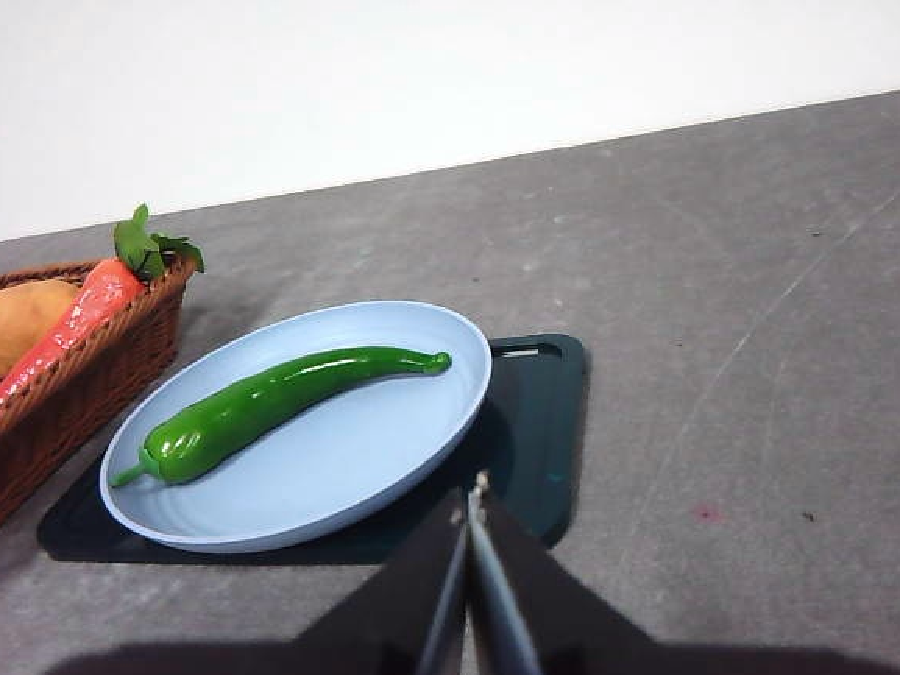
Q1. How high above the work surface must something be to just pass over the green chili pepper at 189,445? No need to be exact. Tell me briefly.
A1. Its top is 3 cm up.

